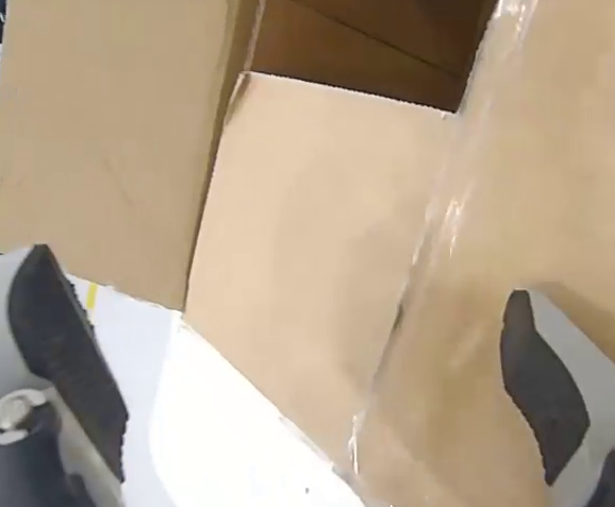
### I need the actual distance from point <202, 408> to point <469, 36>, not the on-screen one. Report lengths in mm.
~429 millimetres

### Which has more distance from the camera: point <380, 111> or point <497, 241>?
Point <380, 111>

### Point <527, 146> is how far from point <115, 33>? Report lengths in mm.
~186 millimetres

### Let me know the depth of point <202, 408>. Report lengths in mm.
~534 millimetres

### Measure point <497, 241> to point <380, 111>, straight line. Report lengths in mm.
~55 millimetres

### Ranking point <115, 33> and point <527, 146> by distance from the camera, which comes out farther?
Point <115, 33>

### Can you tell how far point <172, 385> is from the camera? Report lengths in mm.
~581 millimetres

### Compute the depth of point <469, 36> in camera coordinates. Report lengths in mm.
~286 millimetres

